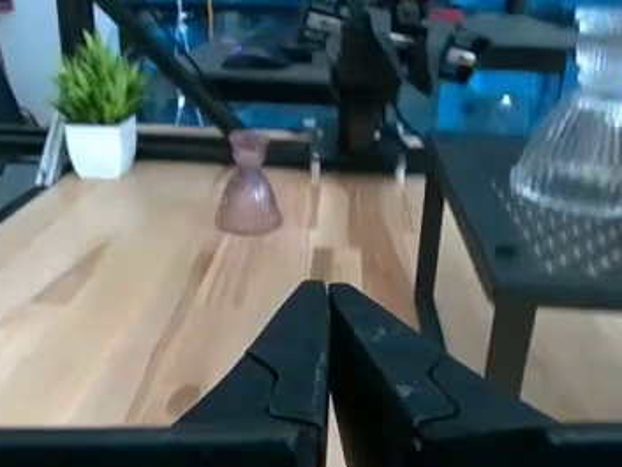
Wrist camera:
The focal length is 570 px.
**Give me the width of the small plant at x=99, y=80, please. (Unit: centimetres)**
10

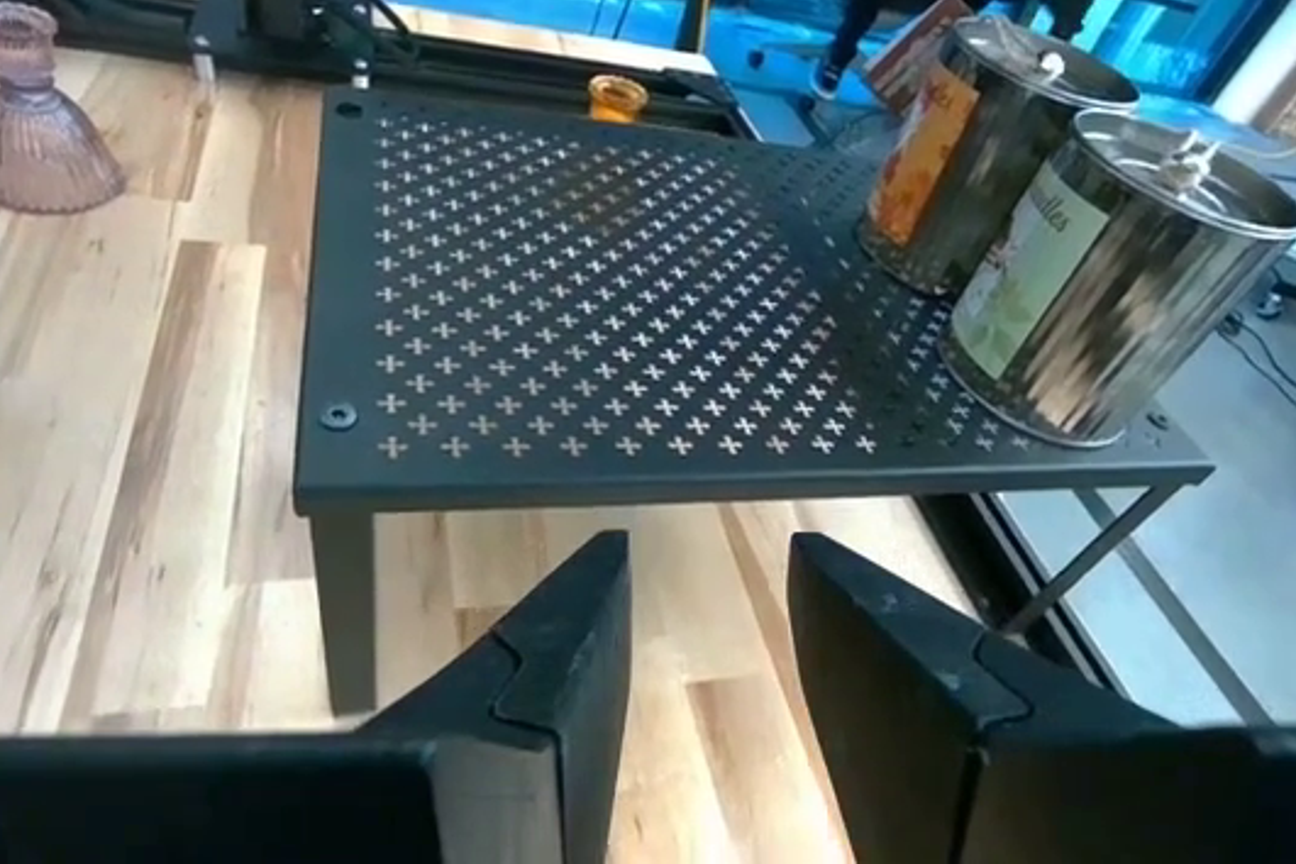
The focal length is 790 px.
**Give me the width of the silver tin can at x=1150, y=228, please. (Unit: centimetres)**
7

